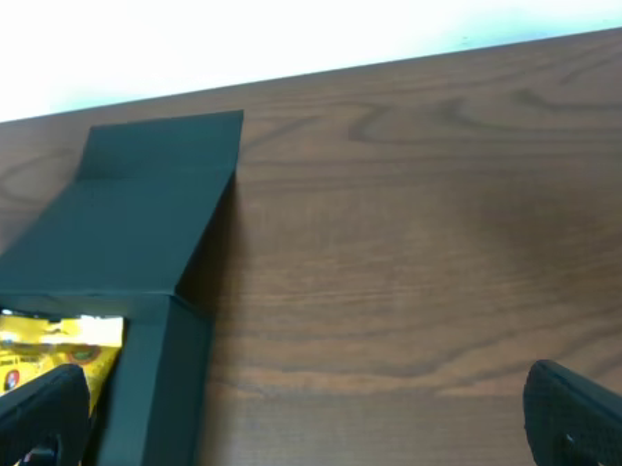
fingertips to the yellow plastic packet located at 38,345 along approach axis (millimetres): 249
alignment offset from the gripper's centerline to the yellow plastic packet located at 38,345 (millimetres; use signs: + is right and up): (-237, -187)
